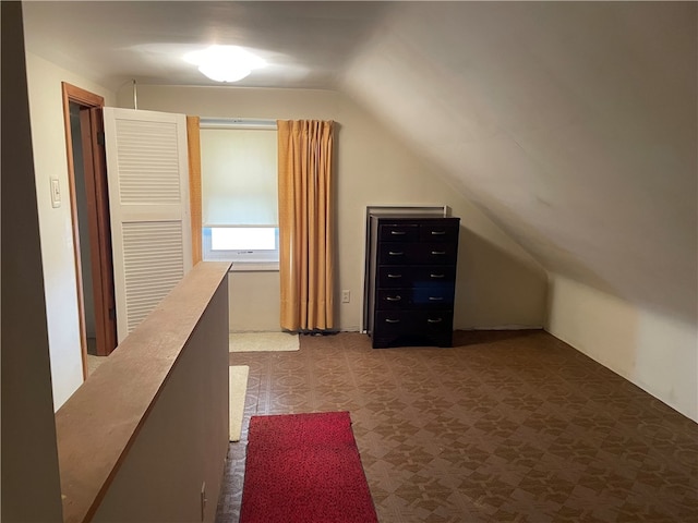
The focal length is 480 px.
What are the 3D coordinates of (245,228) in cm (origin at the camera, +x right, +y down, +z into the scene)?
(-89, -29, 414)

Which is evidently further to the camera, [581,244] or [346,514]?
[581,244]

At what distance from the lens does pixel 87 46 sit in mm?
2469

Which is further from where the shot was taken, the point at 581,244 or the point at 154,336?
the point at 581,244

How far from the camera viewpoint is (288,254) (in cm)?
404

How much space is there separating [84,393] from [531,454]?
2.19 metres

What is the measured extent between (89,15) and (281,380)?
2.34 meters

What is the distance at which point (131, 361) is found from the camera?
3.84 feet

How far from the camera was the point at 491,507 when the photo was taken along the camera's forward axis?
2051 millimetres

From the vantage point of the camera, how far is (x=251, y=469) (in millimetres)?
2281

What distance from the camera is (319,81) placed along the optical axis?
3525mm

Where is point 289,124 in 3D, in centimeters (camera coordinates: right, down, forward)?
(-48, -111, 387)

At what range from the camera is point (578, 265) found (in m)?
3.35

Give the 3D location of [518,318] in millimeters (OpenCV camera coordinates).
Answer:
(1584, 535, 4457)

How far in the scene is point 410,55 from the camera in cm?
211

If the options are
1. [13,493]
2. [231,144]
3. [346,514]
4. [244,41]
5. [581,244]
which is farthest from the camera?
[231,144]

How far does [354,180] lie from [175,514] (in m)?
3.20

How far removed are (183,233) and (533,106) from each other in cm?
280

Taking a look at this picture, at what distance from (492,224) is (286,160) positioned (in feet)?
6.19

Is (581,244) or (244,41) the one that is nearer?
(244,41)

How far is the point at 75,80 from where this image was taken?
9.87ft

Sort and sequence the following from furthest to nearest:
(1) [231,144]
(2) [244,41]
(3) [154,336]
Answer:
(1) [231,144]
(2) [244,41]
(3) [154,336]

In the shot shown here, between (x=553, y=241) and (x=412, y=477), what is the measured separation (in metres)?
1.85
